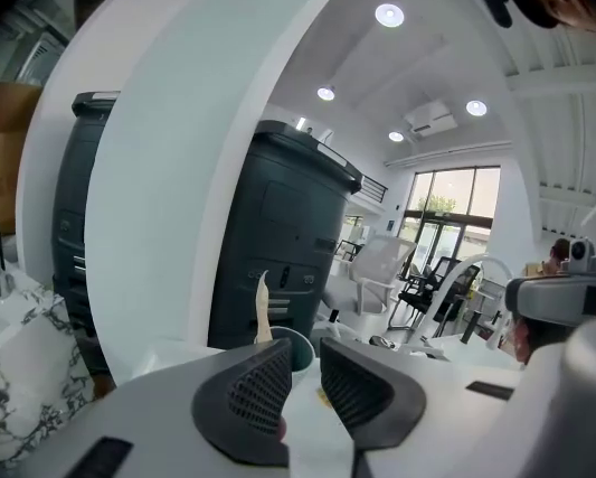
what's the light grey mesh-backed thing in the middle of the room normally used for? It's an office chair, used for sitting on, usually at a desk.
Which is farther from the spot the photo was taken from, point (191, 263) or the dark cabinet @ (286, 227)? dark cabinet @ (286, 227)
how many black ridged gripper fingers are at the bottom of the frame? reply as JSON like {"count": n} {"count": 2}
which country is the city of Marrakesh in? Morocco
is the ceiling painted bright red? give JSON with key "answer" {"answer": "no"}
